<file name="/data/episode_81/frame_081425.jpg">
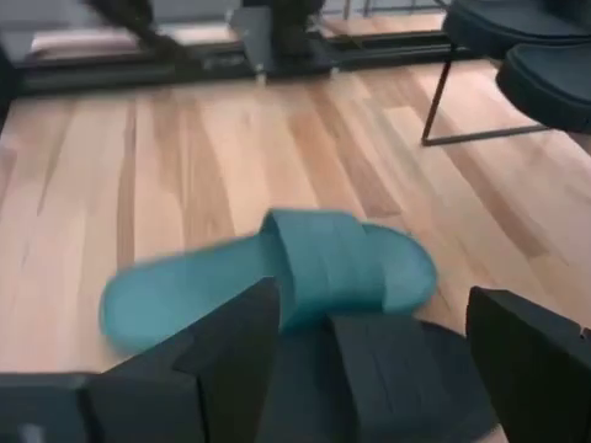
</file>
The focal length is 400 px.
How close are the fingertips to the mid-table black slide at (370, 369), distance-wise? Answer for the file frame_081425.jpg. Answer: 150 mm
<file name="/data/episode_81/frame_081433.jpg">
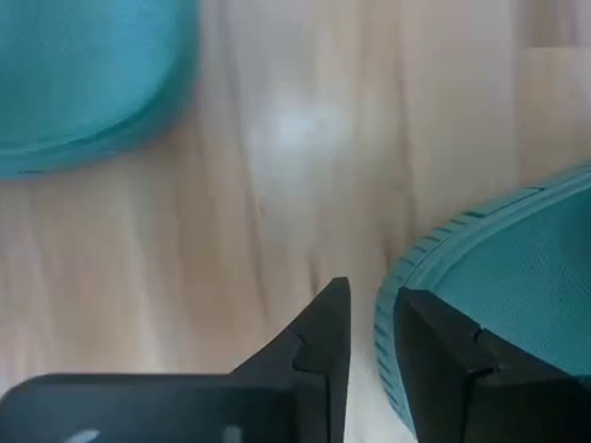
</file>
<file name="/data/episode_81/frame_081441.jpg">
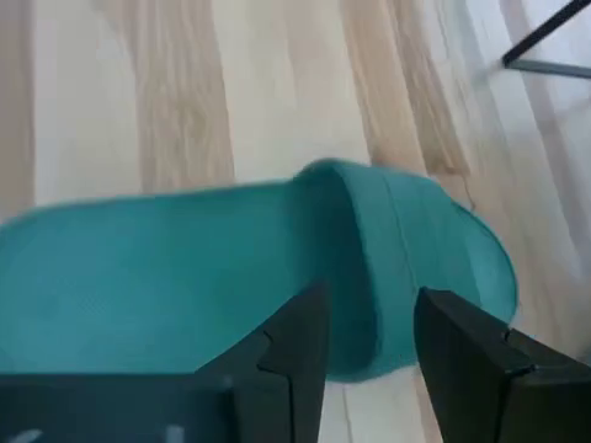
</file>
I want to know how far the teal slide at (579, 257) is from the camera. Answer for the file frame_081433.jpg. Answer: 138 mm
